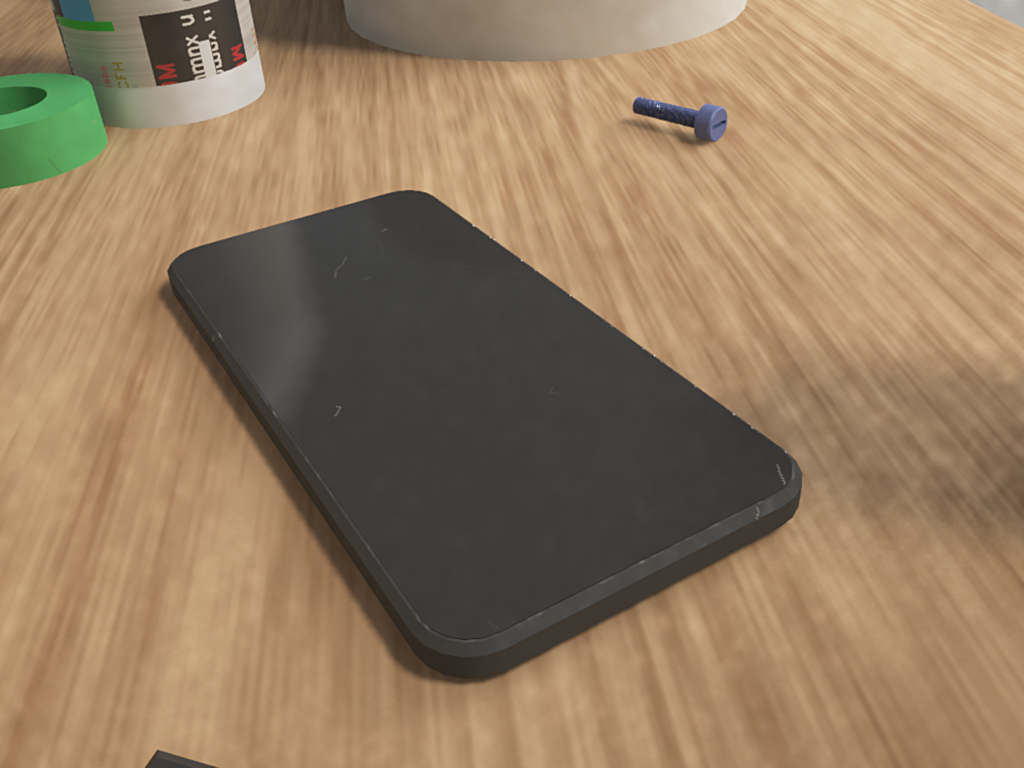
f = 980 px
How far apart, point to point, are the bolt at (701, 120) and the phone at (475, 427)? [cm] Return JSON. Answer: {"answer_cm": 17.3}
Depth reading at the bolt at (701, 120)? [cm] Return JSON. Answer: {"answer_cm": 31.7}
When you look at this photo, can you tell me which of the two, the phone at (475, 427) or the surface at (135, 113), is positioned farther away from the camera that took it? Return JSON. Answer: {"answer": "surface at (135, 113)"}
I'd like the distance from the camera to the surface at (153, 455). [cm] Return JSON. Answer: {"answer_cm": 20.0}
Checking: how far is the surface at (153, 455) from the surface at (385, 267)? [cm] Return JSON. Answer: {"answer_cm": 7.5}
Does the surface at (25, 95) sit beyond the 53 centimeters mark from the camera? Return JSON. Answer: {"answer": false}
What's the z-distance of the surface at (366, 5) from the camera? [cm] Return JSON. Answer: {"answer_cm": 42.9}
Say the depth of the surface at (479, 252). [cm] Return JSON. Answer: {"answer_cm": 24.9}
